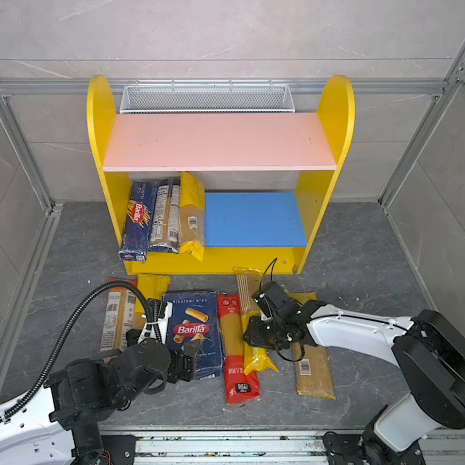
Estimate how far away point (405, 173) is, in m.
1.14
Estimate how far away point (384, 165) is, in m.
1.16
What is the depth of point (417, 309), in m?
0.98
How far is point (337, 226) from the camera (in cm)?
116.4
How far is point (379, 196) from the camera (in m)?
1.26
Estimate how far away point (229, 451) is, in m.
0.77
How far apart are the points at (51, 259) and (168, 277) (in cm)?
37.1
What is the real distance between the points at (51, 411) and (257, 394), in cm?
49.9
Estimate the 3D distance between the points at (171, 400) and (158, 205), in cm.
49.5
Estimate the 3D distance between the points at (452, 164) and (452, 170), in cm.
1.5
